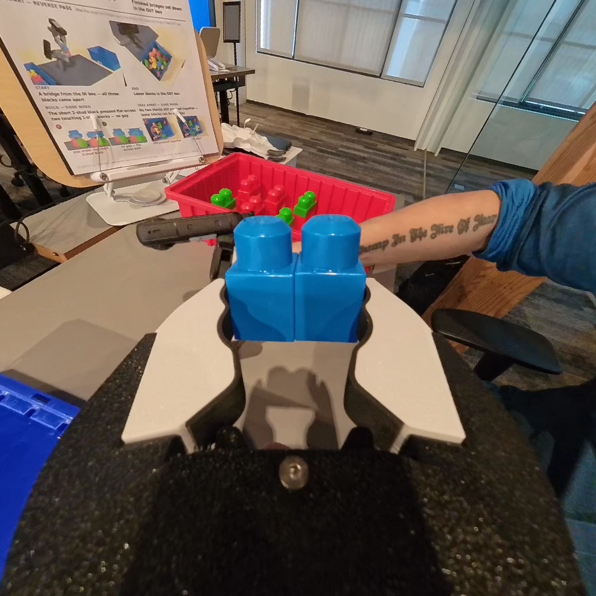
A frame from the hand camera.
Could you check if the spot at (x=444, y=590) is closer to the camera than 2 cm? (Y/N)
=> N
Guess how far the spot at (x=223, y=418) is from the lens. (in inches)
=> 2.7 in.
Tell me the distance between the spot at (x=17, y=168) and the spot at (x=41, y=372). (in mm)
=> I'd say 1960 mm.
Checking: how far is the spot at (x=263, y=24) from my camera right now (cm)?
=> Looks like 410.8 cm.
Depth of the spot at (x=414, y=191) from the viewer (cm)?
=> I'd say 298.5 cm.
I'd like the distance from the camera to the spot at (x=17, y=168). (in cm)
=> That's 147.5 cm.
